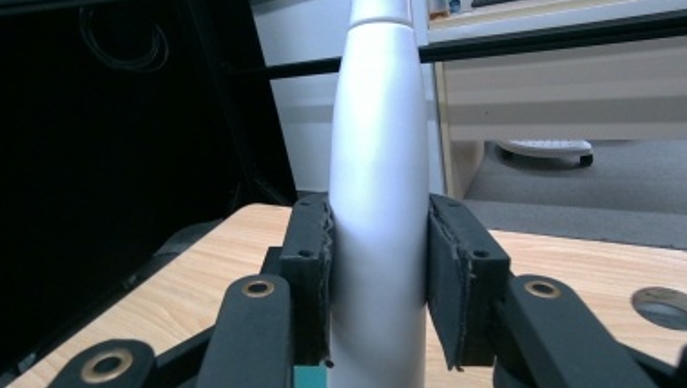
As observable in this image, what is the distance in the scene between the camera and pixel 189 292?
0.469 meters

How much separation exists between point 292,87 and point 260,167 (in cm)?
33.8

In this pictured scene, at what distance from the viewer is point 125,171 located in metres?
1.154

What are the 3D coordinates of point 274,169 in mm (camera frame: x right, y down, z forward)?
(-270, -95, 1550)

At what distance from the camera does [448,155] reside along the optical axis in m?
1.491

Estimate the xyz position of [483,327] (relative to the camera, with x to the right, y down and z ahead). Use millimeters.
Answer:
(27, 26, 76)

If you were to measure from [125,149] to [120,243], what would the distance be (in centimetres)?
27.8

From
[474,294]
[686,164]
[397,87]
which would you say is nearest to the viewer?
[474,294]

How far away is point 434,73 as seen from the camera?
1.362m

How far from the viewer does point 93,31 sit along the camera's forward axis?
106.1 centimetres

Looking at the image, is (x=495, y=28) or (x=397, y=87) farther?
(x=495, y=28)

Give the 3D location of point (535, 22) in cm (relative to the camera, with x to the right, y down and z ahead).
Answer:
(50.5, -45.0, 103.8)

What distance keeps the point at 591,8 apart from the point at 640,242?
752 millimetres

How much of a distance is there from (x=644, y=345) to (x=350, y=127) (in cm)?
33.2

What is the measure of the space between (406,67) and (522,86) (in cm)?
132.5

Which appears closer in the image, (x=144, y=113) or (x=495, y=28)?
(x=495, y=28)

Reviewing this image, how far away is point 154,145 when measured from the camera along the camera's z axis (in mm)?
1236

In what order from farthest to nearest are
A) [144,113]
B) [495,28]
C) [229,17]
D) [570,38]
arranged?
[229,17] > [144,113] > [495,28] > [570,38]

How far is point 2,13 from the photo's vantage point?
88.3cm

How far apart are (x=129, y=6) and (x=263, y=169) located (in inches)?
26.82

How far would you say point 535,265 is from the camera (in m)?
0.397

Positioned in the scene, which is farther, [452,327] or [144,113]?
[144,113]

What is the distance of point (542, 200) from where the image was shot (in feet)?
5.109
